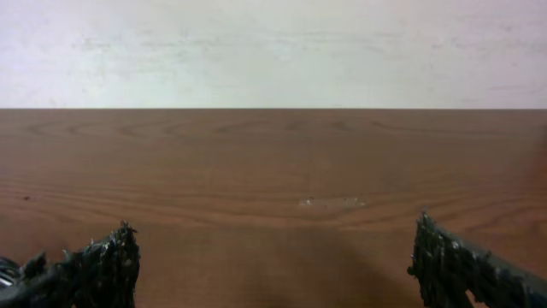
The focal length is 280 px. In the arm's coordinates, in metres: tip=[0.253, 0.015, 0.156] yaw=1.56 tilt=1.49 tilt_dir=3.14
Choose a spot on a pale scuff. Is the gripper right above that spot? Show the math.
Pale scuff: at (329, 203)
Going straight down, the gripper lands: below the image
Offset right in the image ~ 0.066 m
Offset up in the image ~ 0.208 m
Image right, in the arm's axes = (cos(yaw), sin(yaw)) = (cos(1.56), sin(1.56)) = (0.011, 1.000)
Image up, in the arm's axes = (-sin(yaw), cos(yaw)) = (-1.000, 0.011)
Move = offset right * image right + offset up * image up = 0.066 * (0.011, 1.000) + 0.208 * (-1.000, 0.011) = (-0.207, 0.068) m
New position = tip + move = (0.253, 0.015) + (-0.207, 0.068) = (0.046, 0.083) m
Length of the move = sqrt((-0.207)**2 + 0.068**2) = 0.218 m
Lined up (within 0.02 m)? 0.218 >= 0.02, so no
